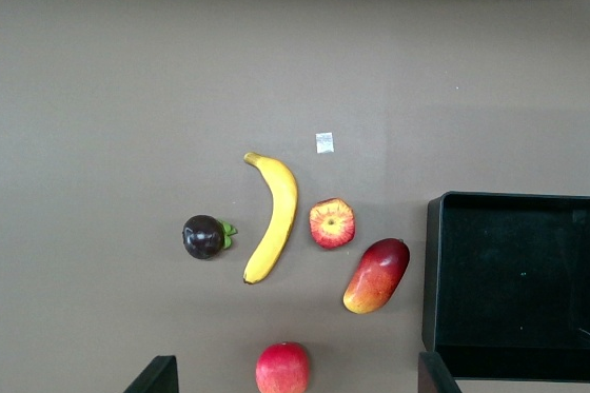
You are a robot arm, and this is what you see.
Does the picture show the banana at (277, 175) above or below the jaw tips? In the picture, the banana at (277, 175) is above the jaw tips.
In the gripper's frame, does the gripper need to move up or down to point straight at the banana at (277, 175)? It's up in the gripper's frame.
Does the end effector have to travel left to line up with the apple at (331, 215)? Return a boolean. False
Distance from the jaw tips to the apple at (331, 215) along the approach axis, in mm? Roughly 393 mm ahead of the tips.
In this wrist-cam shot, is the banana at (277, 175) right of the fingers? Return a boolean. False
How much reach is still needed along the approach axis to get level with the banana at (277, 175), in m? Close to 0.426 m.
